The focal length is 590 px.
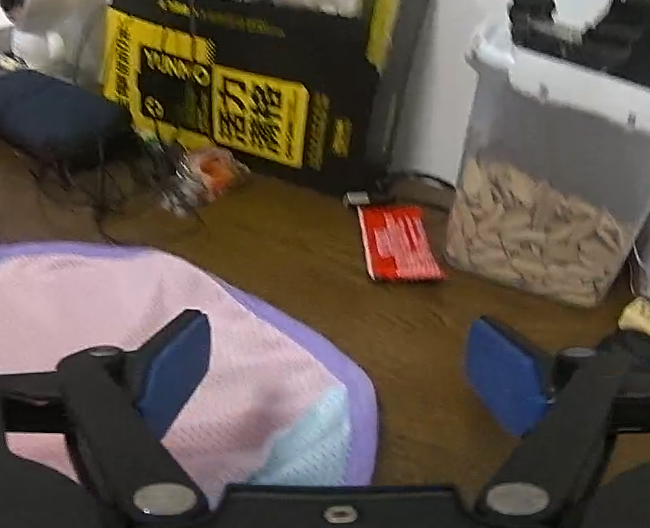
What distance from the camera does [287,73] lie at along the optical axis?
12.92 inches

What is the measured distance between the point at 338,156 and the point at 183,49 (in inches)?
4.57

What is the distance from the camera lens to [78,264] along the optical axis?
0.878 ft

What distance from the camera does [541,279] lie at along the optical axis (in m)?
0.306

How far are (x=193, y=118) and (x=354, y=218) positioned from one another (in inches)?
4.91

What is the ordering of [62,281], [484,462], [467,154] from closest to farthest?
[484,462] < [62,281] < [467,154]

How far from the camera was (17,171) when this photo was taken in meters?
0.333

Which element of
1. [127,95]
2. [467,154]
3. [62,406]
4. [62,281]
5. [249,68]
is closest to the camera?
[62,406]

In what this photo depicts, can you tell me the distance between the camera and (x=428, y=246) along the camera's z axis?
0.329 metres

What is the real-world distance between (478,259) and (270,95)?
0.496 feet

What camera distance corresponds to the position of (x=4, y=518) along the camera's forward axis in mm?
51

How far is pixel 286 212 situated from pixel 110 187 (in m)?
0.106

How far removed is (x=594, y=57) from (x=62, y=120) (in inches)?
12.16

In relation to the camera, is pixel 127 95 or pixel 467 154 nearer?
pixel 467 154

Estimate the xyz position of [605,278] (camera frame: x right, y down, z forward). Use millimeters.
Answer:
(148, 11, 295)

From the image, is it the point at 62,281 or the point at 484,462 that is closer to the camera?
the point at 484,462

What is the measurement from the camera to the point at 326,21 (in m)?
0.303

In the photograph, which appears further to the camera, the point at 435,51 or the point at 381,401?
the point at 435,51

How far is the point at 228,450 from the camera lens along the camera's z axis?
0.202m

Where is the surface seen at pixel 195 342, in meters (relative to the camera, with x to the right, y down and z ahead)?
(-0.026, 0.016, 0.121)

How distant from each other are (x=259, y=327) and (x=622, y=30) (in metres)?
0.216

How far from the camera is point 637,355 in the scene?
0.266 m

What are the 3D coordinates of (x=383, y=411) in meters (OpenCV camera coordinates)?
(0.023, 0.059, 0.234)
